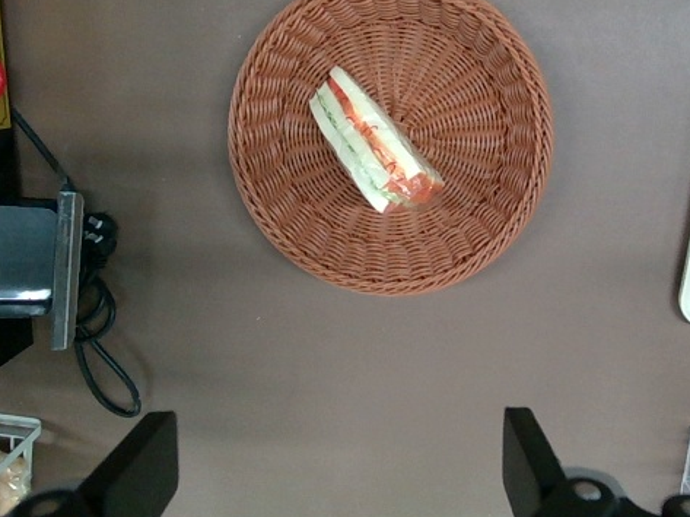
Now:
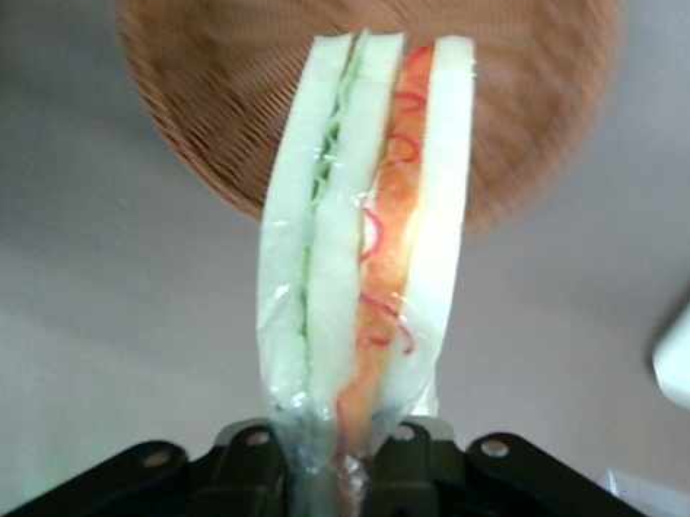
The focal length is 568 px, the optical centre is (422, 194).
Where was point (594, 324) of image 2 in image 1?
[627, 295]
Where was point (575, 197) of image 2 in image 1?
[573, 205]
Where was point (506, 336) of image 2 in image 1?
[567, 327]
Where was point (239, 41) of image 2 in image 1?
[318, 179]
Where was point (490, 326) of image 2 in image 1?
[552, 323]
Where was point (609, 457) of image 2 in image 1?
[688, 404]
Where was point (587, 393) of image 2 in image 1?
[646, 353]
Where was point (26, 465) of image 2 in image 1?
out of view
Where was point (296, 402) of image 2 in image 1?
moved
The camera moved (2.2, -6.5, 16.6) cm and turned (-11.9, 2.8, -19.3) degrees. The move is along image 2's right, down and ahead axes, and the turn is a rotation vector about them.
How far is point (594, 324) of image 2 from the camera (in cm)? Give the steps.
Match in image 1: (627, 295)
Lens distortion: small
With the camera's turn undone = (627, 295) rotated by (11.9, -2.8, 19.3) degrees = (568, 232)
Parallax in y = 232 - 324 = -92 px
Pixels from centre = 232 - 194 = 38 px
Depth = (focal length * move down - pixels from centre * move ahead) / parallax = (568 * (-6.5) - 38 * 16.6) / (-92) = (-3692 - 630.8) / (-92) = -4322.8 / (-92) = 47.0 cm
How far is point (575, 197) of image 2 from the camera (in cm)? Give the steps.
Match in image 1: (573, 205)
Lens distortion: small
With the camera's turn undone = (573, 205) rotated by (11.9, -2.8, 19.3) degrees = (553, 134)
Parallax in y = 134 - 197 = -63 px
Pixels from centre = 134 - 194 = -60 px
Depth = (focal length * move down - pixels from centre * move ahead) / parallax = (568 * (-6.5) - (-60) * 16.6) / (-63) = (-3692 - (-996)) / (-63) = -2696 / (-63) = 42.8 cm
